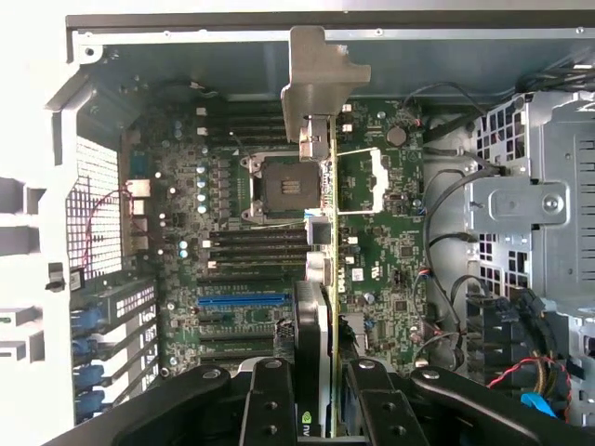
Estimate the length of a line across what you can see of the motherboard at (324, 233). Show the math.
Actual size ~ 28.2 cm
Endpoints: (151, 237), (420, 232)
Size in pixels = sqrt((420 - 151)**2 + (237 - 232)**2) = 269 px
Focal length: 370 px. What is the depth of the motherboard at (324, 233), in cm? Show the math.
Depth = focal length * actual size / size in pixels = 370 * 28.2 / 269 = 38.8 cm
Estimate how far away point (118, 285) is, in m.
0.323
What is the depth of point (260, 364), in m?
0.106
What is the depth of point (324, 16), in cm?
23.6
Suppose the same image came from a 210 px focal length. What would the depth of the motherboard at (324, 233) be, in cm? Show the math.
Depth = focal length * actual size / size in pixels = 210 * 28.2 / 269 = 22.0 cm
